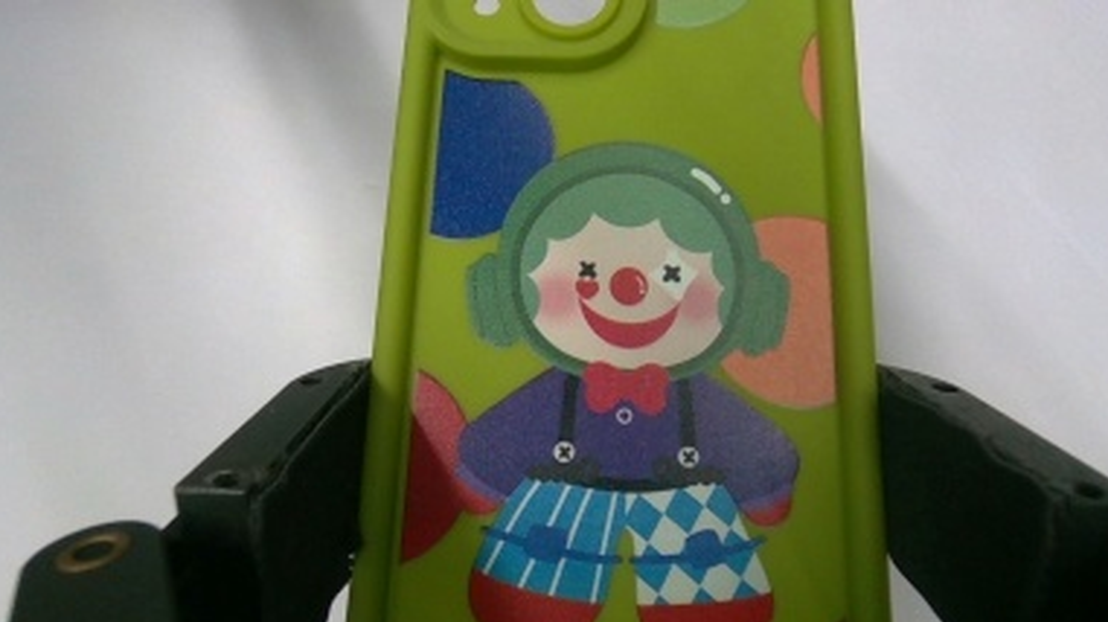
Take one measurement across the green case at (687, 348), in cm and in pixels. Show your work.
Real size ~ 6.5 cm
Endpoints: (376, 348), (870, 348)
Size in pixels = 870 - 376 = 494 px
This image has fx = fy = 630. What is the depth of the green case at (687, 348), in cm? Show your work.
Distance = focal length * real size / size in pixels = 630 * 6.5 / 494 = 8.3 cm
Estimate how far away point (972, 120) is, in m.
0.173
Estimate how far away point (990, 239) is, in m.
0.163
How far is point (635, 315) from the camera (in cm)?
8.4
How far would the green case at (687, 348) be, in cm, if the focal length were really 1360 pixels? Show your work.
Distance = focal length * real size / size in pixels = 1360 * 6.5 / 494 = 17.9 cm
